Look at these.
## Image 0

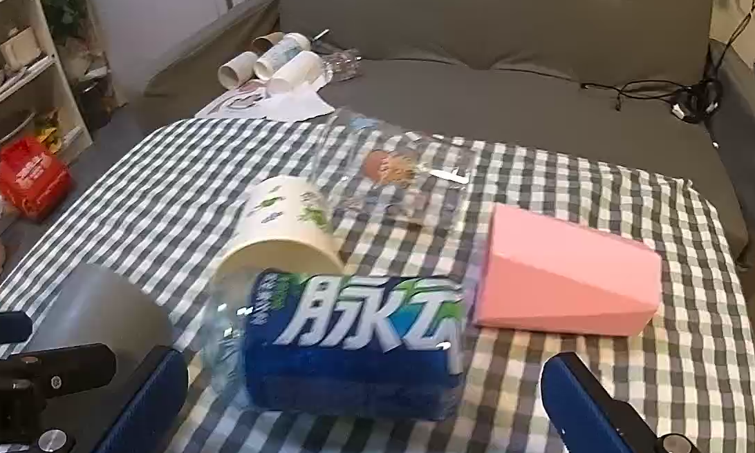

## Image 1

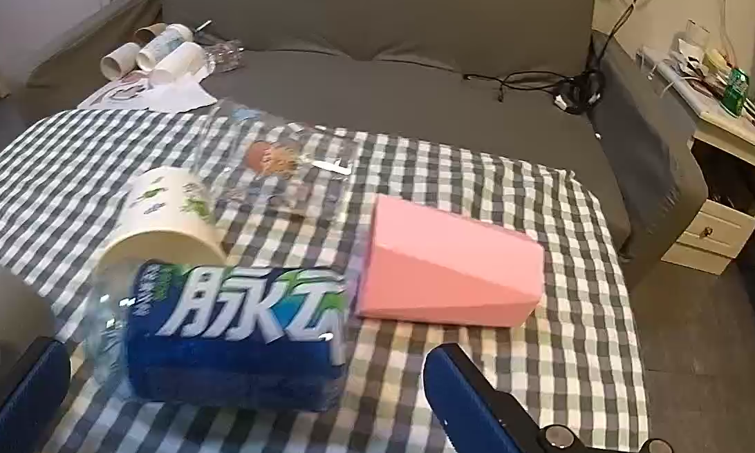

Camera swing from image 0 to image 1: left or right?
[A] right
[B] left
[A]

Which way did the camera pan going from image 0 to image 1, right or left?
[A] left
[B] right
[B]

